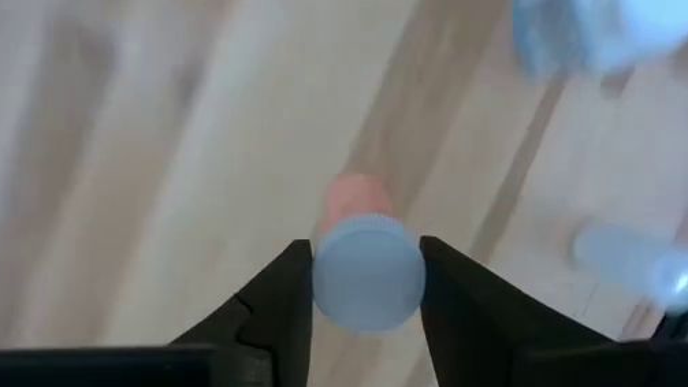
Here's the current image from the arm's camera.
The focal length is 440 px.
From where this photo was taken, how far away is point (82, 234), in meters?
I'd estimate 0.24 m.

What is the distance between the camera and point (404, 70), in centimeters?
It's about 25 cm away.

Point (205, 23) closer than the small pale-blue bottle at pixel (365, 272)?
No

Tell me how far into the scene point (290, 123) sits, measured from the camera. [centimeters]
About 24 cm from the camera.

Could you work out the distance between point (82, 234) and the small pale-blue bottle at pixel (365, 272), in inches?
My estimate is 8 in.

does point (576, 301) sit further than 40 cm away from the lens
No

